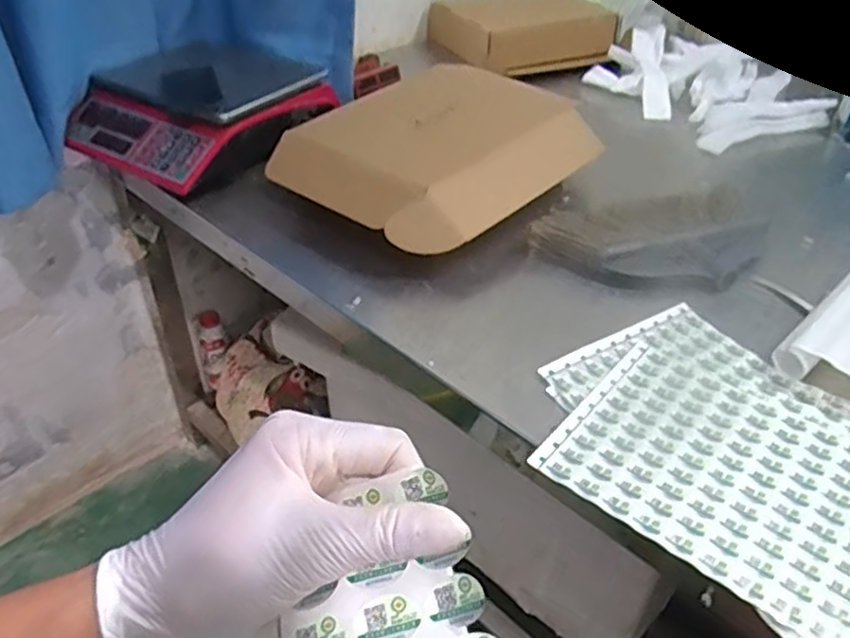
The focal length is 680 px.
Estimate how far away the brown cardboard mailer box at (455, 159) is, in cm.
92.8
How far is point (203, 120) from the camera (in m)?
0.976
